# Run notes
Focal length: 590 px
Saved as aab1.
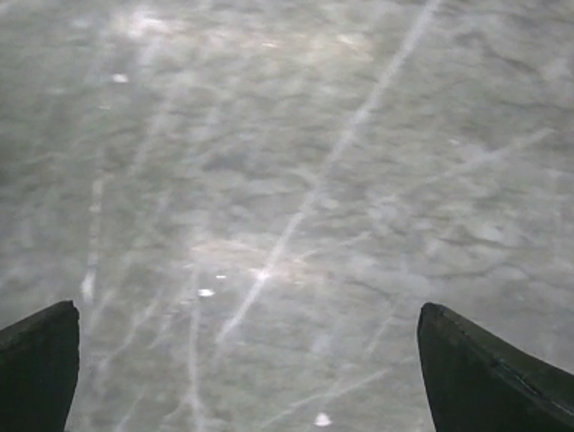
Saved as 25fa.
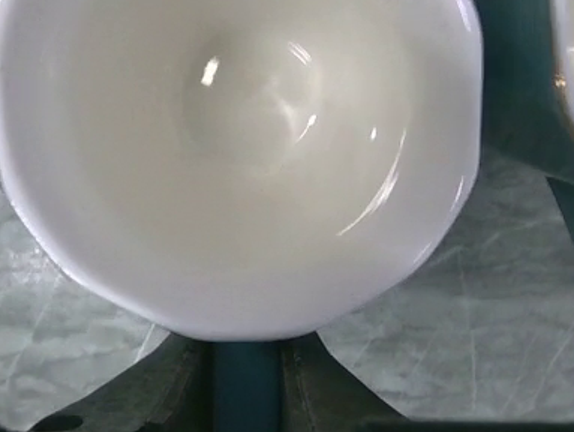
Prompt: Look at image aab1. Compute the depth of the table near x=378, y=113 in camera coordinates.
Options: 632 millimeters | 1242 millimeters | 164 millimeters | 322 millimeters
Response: 322 millimeters

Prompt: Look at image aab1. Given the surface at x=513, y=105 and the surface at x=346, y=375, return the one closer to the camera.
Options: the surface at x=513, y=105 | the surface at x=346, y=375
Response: the surface at x=513, y=105

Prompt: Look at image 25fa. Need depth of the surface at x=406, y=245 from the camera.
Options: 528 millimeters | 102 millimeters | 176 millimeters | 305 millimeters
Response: 102 millimeters

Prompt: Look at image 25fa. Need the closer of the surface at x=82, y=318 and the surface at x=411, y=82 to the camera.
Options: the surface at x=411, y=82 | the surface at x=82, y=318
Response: the surface at x=411, y=82

